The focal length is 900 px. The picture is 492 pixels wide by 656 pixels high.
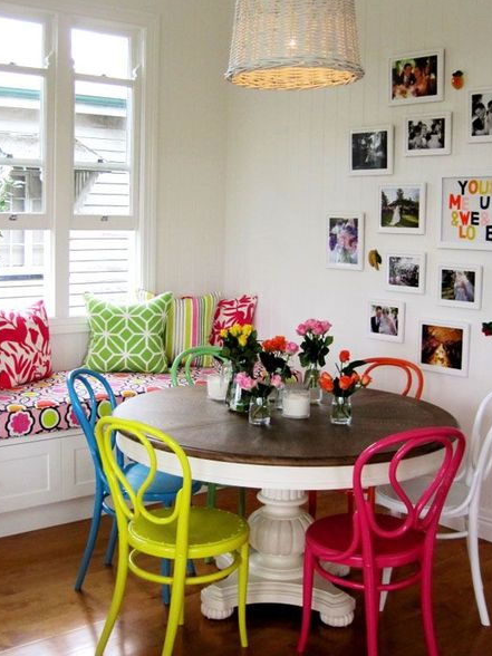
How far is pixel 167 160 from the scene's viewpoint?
5055 millimetres

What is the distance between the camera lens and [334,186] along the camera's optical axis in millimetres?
4666

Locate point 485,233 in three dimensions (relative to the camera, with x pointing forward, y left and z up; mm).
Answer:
(3941, -1046, 412)

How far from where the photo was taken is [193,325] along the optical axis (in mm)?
4985

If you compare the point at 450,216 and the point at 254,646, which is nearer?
the point at 254,646

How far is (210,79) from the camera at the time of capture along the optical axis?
519 cm

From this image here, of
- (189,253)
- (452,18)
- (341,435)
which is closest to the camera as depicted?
(341,435)

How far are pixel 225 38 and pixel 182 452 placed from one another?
327 cm

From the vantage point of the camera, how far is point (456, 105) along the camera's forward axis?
4.04m

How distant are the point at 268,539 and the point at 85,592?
731 millimetres

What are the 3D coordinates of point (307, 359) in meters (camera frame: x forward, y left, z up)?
(3.26, -0.22, -0.11)

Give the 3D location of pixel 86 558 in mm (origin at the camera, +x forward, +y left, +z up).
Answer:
(3403, 601, -868)

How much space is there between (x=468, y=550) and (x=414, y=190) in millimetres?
1661

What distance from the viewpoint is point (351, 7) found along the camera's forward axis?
3.07 metres

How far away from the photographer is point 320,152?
4727mm

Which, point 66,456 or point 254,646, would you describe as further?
point 66,456

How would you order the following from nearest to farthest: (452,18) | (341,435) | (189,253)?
(341,435) → (452,18) → (189,253)

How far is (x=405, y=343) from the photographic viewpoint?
435cm

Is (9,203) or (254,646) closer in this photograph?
(254,646)

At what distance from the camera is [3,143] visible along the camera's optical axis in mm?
4436

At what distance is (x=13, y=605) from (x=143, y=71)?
2906 mm

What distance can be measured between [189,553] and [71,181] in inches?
99.3

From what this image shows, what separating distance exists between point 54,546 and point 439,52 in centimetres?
277
